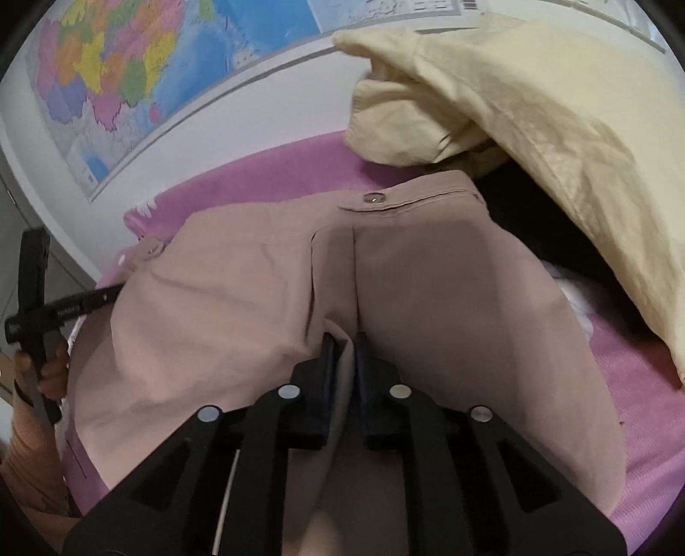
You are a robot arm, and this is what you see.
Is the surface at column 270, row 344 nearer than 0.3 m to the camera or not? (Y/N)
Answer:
Y
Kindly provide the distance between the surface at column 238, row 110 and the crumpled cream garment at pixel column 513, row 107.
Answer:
0.337 m or so.
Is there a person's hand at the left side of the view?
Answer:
Yes, a hand is visible at the left side.
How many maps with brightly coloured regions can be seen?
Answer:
One map
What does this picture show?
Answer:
A black gripper reaches towards a dusty pink piece of clothing on a purple-pink cloth, with cream fabric to the right, a colourful map behind and a hand holding another black device at the left.
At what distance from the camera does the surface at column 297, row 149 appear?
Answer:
The surface at column 297, row 149 sits about 0.304 m away.
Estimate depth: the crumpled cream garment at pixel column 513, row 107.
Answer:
0.072 m, roughly.
